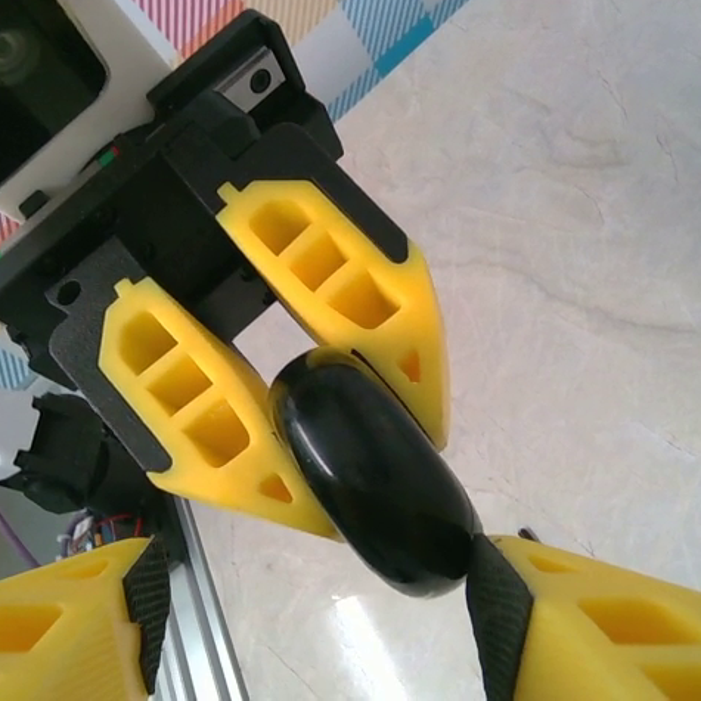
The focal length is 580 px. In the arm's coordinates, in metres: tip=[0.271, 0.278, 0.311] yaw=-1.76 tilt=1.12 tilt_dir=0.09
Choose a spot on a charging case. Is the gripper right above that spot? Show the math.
Charging case: at (375, 470)
Going straight down, the gripper lands at: (596, 679)
Gap right in the picture ≈ 0.014 m (measured in the arm's xy plane; from this camera angle, the point appears left of the landing spot)
Gap up in the picture ≈ 0.010 m
Picture right, in the arm's axes = (cos(yaw), sin(yaw)) = (cos(-1.76), sin(-1.76)) = (-0.188, -0.982)
Picture up, in the arm's axes = (-sin(yaw), cos(yaw)) = (0.982, -0.188)
Move = gap right · picture right + gap up · picture up = 0.014 · (-0.188, -0.982) + 0.010 · (0.982, -0.188) = (0.007, -0.016) m
Goal = tip + move = (0.271, 0.278) + (0.007, -0.016) = (0.278, 0.262) m
Distance to move = √(0.007² + (-0.016)²) = 0.017 m
Lined up (within 0.02 m)? 0.017 < 0.02, so yes
